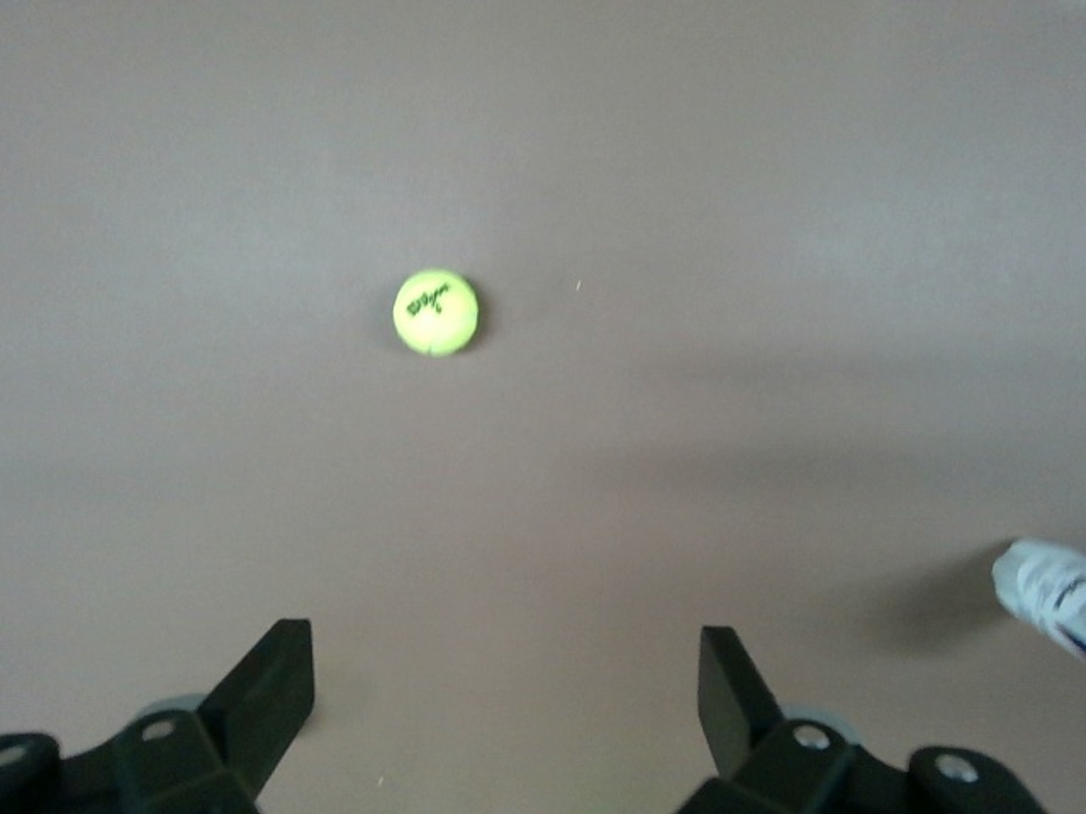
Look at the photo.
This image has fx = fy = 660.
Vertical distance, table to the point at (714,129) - 0 millimeters
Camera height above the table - 590 millimeters
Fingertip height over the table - 439 millimeters
